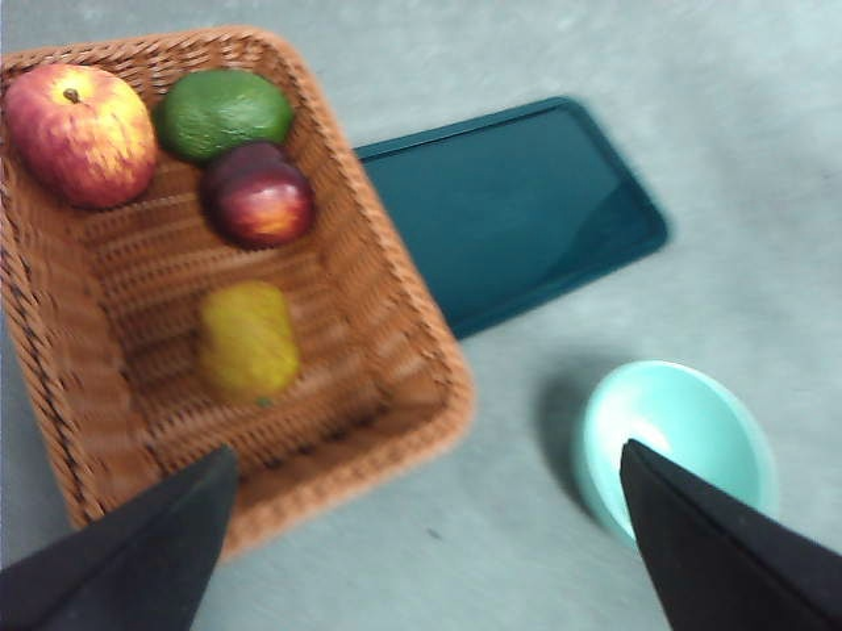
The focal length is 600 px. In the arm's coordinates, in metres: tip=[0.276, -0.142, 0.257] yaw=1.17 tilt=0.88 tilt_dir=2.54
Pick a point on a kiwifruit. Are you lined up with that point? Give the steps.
Kiwifruit: pixel (247, 342)
Spot straight below the gripper: (335, 575)
Offset right in the image ≈ -0.057 m
Offset up in the image ≈ 0.103 m
Image right, in the arm's axes = (cos(yaw), sin(yaw)) = (cos(1.17), sin(1.17)) = (0.390, 0.921)
Image up, in the arm's axes = (-sin(yaw), cos(yaw)) = (-0.921, 0.390)
Move = offset right × image right + offset up × image up = -0.057 × (0.390, 0.921) + 0.103 × (-0.921, 0.390) = (-0.117, -0.012) m
Target = tip + move = (0.276, -0.142) + (-0.117, -0.012) = (0.159, -0.154) m
Length of the move = √((-0.117)² + (-0.012)²) = 0.118 m
Lined up (within 0.02 m)? 0.118 ≥ 0.02, so no
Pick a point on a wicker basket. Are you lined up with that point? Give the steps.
Wicker basket: pixel (408, 342)
Spot straight below the gripper: (335, 575)
Offset right in the image ≈ 0.030 m
Offset up in the image ≈ 0.119 m
Image right, in the arm's axes = (cos(yaw), sin(yaw)) = (cos(1.17), sin(1.17)) = (0.390, 0.921)
Image up, in the arm's axes = (-sin(yaw), cos(yaw)) = (-0.921, 0.390)
Move = offset right × image right + offset up × image up = 0.030 × (0.390, 0.921) + 0.119 × (-0.921, 0.390) = (-0.098, 0.074) m
Target = tip + move = (0.276, -0.142) + (-0.098, 0.074) = (0.178, -0.068) m
Length of the move = √((-0.098)² + 0.074²) = 0.123 m
Lined up (within 0.02 m)? 0.123 ≥ 0.02, so no
